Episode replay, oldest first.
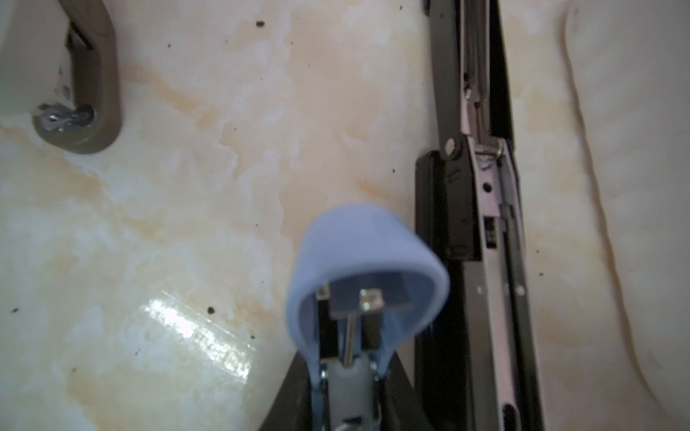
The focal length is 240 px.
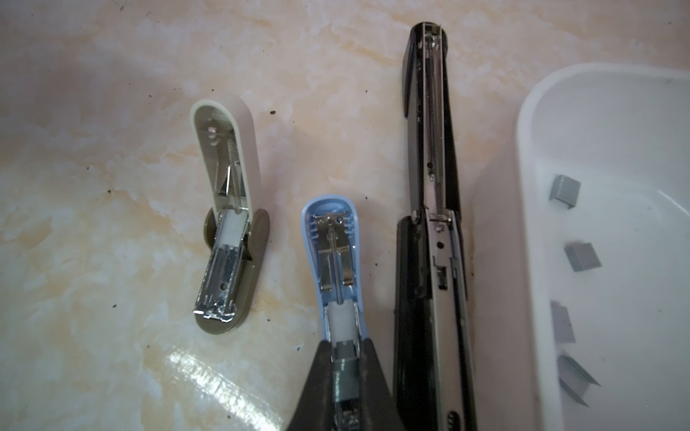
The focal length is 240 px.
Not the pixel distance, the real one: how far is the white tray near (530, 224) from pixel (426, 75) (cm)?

11.4 centimeters.

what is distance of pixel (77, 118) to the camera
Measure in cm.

17.9 centimeters.

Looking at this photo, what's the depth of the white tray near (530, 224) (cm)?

8.7 centimeters.

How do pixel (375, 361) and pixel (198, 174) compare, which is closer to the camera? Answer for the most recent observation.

Pixel (375, 361).

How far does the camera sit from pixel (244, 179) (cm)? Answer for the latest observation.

11.6 centimeters.

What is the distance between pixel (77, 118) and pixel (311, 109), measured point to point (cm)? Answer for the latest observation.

17.4 centimeters.

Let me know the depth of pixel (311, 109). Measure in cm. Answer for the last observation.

18.4 centimeters.

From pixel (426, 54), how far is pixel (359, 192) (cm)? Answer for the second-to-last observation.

8.0 centimeters.

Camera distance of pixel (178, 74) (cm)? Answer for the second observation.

19.3 centimeters.

